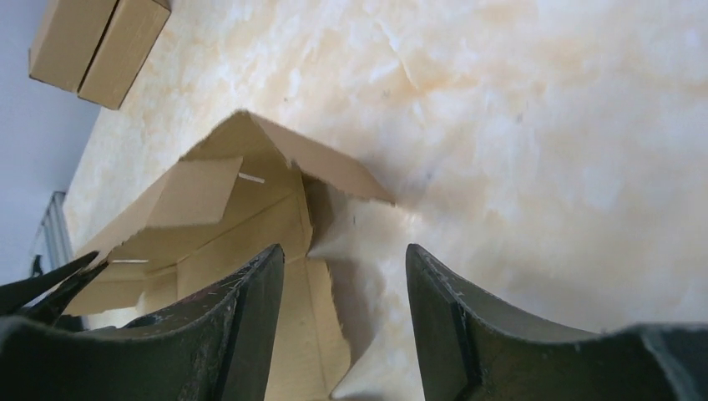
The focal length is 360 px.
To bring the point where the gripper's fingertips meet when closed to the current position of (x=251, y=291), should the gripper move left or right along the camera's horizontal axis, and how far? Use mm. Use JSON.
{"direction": "left", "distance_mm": 24}

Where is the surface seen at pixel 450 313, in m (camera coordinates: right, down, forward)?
(0.023, 0.026, 0.085)

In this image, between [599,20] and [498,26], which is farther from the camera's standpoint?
[498,26]

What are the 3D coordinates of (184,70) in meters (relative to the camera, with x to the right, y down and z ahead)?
(-0.203, -0.159, 0.430)

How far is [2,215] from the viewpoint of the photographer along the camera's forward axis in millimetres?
659

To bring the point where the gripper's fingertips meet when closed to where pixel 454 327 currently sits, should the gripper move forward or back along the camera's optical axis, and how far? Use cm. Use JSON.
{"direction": "back", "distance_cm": 6.7}

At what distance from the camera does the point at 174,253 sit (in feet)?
1.080

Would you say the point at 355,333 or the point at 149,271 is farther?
the point at 149,271

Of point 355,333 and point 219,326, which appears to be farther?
point 355,333

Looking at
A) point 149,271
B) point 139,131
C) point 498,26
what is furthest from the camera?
point 139,131

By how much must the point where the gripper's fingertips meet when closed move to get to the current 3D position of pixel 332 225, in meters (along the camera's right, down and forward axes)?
(-0.010, -0.006, 0.093)

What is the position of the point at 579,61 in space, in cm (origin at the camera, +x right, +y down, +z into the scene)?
(10.5, -6.6, 16.7)

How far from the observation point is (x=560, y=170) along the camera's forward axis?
164mm

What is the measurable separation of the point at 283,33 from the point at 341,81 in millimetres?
99

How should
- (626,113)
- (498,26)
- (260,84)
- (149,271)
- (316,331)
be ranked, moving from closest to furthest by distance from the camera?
(626,113)
(498,26)
(316,331)
(260,84)
(149,271)

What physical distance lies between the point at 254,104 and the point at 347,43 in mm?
109

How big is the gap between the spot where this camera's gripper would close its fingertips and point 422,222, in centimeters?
6.8

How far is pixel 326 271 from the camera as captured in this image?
23.7 cm

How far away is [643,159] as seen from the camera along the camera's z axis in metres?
0.146

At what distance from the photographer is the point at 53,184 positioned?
683 mm

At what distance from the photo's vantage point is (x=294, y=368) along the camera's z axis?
0.241 metres

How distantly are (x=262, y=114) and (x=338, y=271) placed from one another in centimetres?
16.3

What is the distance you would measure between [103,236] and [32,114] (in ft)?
1.821

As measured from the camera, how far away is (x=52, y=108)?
24.23 inches

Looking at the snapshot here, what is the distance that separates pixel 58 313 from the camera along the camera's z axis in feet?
0.623

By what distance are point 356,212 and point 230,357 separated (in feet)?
0.511

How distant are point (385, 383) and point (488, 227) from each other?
102 millimetres
